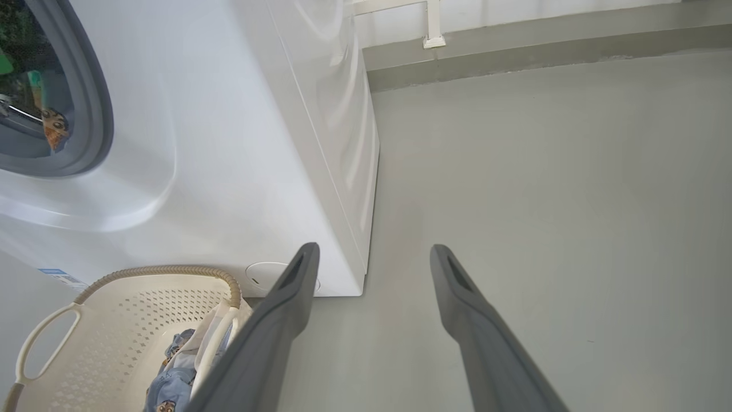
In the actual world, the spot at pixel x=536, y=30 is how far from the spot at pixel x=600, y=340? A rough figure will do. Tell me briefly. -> Somewhere around 853 mm.
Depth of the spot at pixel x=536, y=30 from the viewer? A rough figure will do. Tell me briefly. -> Around 801 mm.
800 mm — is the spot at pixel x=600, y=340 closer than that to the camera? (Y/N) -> Y
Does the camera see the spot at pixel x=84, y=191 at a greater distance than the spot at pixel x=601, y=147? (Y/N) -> N
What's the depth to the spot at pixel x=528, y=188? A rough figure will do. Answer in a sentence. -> That's 515 mm.
